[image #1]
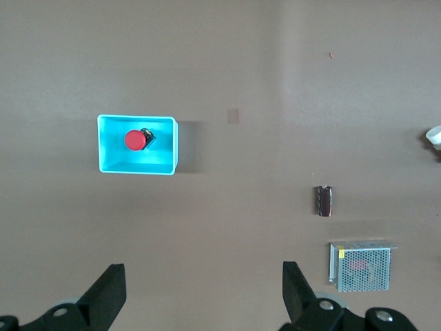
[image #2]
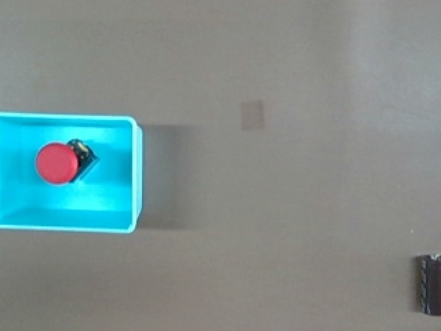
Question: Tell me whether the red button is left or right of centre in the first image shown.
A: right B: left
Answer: B

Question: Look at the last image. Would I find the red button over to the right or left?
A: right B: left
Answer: B

